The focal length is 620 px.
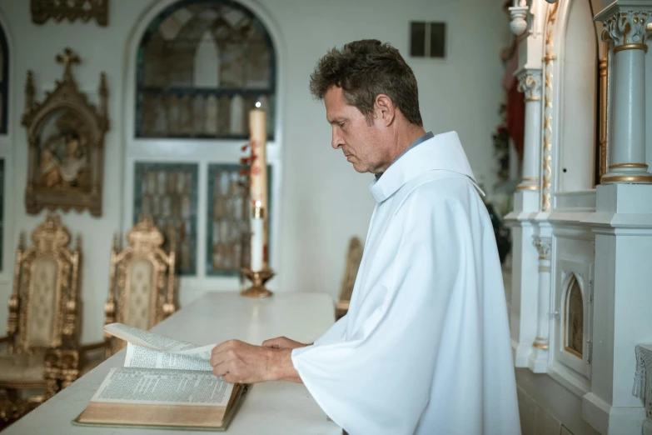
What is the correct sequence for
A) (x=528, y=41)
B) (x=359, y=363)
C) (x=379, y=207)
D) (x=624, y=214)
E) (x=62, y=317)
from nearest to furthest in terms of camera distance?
(x=359, y=363) < (x=379, y=207) < (x=624, y=214) < (x=528, y=41) < (x=62, y=317)

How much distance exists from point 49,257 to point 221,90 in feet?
6.36

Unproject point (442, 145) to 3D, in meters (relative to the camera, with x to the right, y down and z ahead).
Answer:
(0.30, -0.18, 1.57)

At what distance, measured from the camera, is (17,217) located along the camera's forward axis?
5117 millimetres

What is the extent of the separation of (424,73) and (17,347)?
12.6ft

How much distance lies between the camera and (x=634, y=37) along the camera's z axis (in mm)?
2051

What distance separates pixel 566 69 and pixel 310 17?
2772mm

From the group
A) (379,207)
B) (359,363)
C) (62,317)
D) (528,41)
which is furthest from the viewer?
(62,317)

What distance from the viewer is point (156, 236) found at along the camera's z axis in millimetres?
4883

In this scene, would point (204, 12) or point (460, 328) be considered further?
point (204, 12)

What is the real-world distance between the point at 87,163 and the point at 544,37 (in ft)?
12.3

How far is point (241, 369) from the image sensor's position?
4.54 ft

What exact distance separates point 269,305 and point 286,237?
2175 millimetres

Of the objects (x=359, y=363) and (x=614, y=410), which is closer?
(x=359, y=363)

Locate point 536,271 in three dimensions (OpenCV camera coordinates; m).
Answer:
(0.98, 0.25, 2.89)

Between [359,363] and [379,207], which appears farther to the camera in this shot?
[379,207]

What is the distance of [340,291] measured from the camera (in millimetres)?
4988

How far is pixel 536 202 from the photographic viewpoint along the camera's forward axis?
289 centimetres

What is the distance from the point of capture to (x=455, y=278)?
1.40 m

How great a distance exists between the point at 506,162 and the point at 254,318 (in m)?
3.12

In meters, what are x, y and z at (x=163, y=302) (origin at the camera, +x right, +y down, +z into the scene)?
(-1.25, 0.65, 4.79)

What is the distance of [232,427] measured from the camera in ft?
4.27

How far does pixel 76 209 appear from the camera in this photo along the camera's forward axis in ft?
16.7
